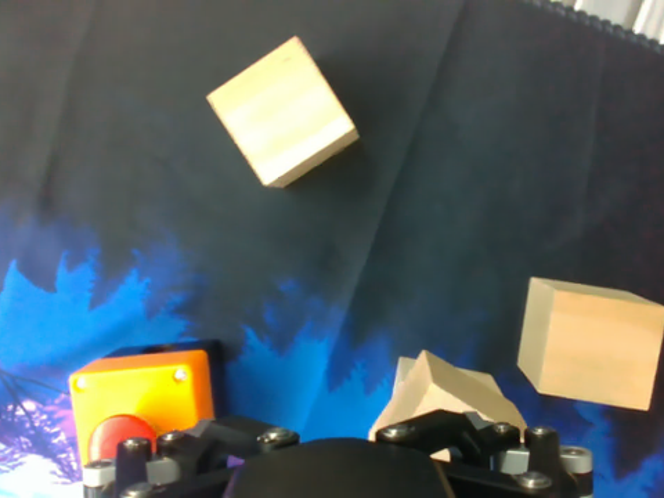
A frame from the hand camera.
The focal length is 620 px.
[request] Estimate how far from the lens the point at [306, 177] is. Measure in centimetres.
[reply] 40.8 centimetres, roughly.
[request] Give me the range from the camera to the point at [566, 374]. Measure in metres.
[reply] 0.347 metres.
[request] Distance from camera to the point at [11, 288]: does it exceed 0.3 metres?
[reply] yep
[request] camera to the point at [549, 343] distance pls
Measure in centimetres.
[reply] It's roughly 34.6 centimetres from the lens.
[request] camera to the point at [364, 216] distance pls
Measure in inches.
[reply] The camera is 16.0 inches from the point at [364, 216].
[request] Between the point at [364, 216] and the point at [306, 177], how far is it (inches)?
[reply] Straight line: 1.8 inches.
